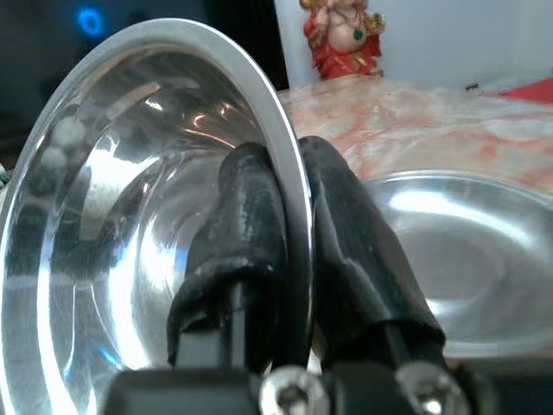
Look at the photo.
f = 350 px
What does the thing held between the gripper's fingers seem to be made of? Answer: It seems to be made of shiny metal, perhaps stainless steel.
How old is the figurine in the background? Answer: The photo doesn't show how old the figurine is.
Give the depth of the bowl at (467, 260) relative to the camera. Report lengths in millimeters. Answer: 244
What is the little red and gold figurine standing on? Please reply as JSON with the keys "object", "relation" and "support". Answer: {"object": "red and gold figurine", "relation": "on", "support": "marble-patterned surface"}
